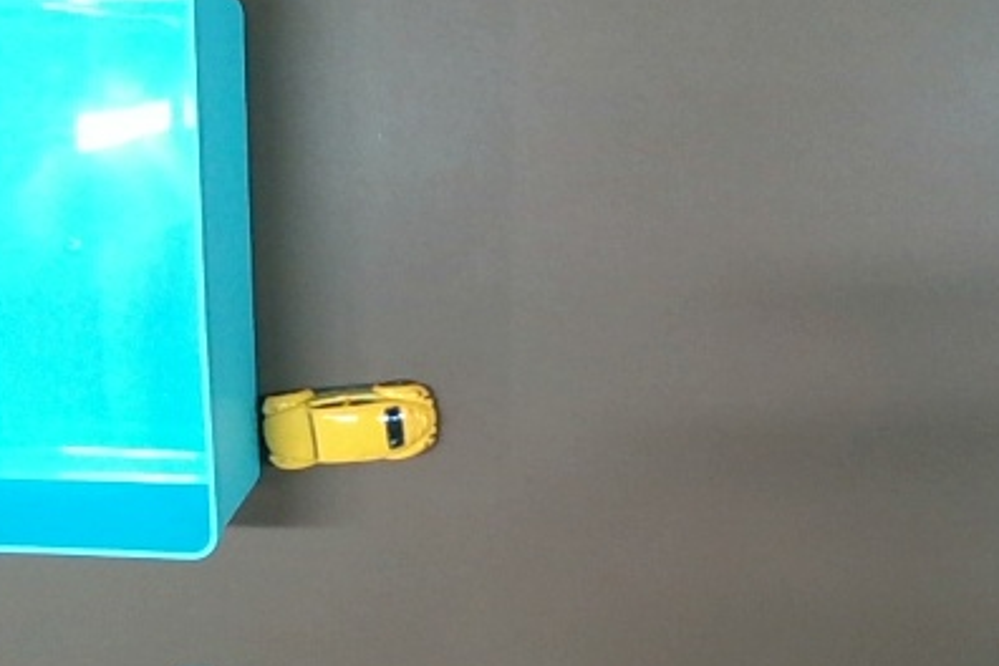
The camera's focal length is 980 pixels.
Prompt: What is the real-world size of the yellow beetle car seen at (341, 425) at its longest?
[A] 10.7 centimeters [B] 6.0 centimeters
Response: A

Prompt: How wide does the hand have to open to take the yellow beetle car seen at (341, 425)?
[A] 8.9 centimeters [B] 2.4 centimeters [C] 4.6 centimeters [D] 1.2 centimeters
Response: C

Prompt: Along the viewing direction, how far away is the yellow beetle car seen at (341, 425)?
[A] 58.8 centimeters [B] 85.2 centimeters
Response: A

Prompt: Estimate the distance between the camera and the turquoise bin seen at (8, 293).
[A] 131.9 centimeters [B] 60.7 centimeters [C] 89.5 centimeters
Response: B

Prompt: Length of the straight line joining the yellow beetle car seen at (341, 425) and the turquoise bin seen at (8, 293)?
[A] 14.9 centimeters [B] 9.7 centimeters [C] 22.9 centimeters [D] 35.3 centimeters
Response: C

